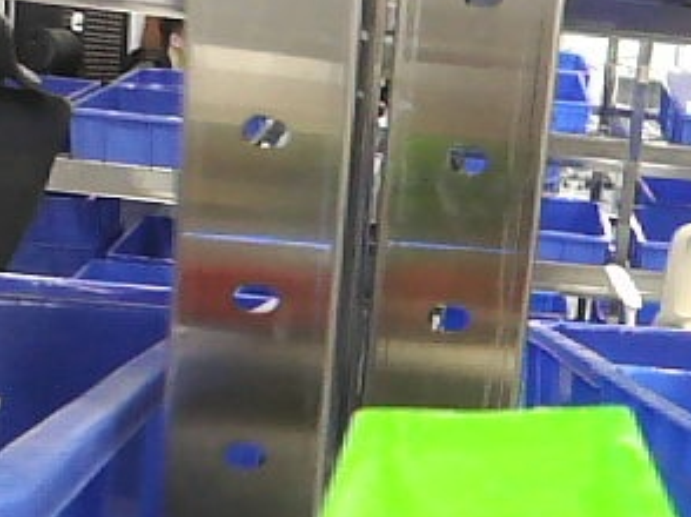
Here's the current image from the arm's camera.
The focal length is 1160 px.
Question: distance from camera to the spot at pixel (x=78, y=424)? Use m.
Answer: around 0.329 m

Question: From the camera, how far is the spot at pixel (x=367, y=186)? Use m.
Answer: around 0.345 m

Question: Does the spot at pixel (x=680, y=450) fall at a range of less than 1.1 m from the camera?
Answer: yep

